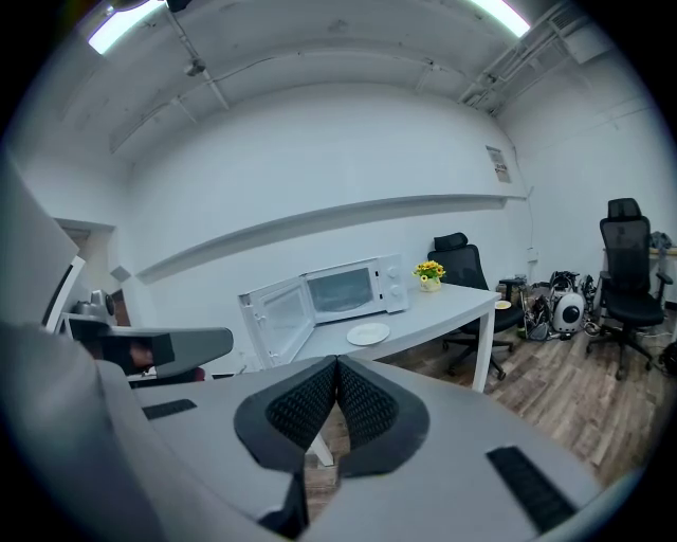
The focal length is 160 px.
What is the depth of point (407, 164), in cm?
130.1
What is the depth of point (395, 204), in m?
1.45
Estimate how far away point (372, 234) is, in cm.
144.5
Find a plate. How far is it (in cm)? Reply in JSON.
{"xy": [367, 333], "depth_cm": 53.8}
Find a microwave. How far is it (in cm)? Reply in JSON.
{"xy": [280, 313], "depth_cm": 48.2}
